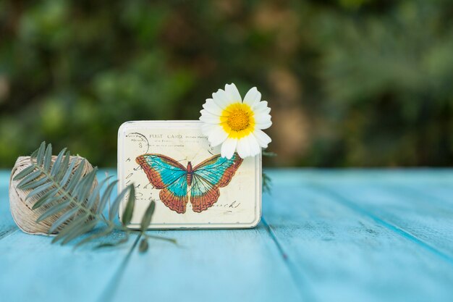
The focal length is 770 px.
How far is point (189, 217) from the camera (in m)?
0.59
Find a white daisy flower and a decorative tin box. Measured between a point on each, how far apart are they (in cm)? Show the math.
White daisy flower: pixel (236, 122), depth ~ 57.4 cm
Decorative tin box: pixel (186, 177), depth ~ 59.1 cm
Gap in the image plane ~ 5.7 cm
Depth gap = 59.1 - 57.4 = 1.7 cm
Straight-line distance = sqrt(gap in the image plane**2 + depth gap**2) = sqrt(5.7**2 + 1.7**2) = 5.9 cm
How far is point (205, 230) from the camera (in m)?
0.59
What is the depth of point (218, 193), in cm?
58.9
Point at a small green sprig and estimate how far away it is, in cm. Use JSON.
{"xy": [80, 201], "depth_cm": 55.7}
